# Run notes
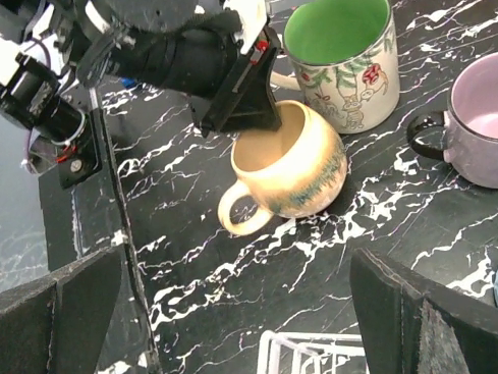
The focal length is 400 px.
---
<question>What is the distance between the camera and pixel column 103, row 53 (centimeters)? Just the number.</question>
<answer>24.9</answer>
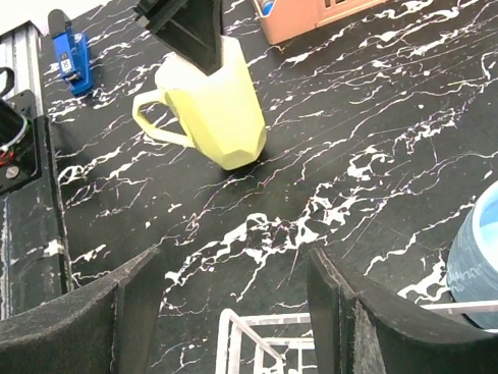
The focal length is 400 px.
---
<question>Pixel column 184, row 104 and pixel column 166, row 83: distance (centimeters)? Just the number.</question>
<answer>2.3</answer>
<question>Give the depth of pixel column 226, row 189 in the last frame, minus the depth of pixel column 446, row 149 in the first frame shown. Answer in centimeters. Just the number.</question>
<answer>6.4</answer>
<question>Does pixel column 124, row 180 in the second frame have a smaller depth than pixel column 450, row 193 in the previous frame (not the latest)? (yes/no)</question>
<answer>no</answer>
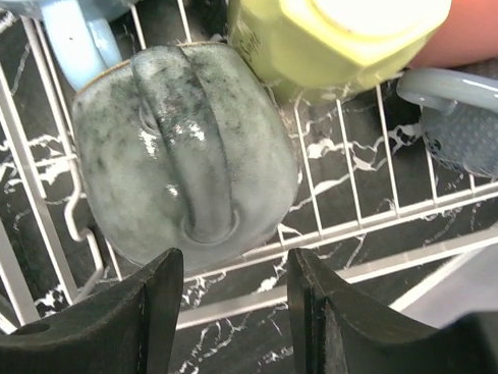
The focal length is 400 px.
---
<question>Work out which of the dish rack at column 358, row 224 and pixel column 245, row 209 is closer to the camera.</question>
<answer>pixel column 245, row 209</answer>
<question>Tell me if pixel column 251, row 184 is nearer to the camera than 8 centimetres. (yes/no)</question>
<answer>no</answer>
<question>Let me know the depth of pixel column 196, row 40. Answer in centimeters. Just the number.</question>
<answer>27.3</answer>
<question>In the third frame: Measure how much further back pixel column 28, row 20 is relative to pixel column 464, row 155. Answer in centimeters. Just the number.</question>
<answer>4.2</answer>
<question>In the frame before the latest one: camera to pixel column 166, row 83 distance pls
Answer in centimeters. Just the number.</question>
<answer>35.9</answer>
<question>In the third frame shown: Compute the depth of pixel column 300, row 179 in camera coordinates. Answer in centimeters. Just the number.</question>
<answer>29.5</answer>
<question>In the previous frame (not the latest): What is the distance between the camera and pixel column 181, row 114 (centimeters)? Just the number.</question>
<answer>37.2</answer>
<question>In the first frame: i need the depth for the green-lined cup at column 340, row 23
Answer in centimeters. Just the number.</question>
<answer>42.2</answer>
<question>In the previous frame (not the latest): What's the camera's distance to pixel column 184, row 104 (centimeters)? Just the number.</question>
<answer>36.0</answer>
